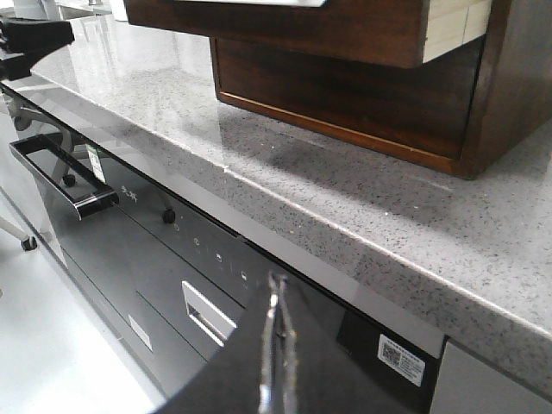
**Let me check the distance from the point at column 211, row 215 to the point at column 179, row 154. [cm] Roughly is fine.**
8 centimetres

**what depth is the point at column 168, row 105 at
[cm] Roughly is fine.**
57 centimetres

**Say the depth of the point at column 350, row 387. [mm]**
68 millimetres

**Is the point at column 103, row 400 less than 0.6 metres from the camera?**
Nope

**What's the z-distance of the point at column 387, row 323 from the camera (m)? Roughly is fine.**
0.32 metres

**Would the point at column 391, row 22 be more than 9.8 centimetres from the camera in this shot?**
Yep

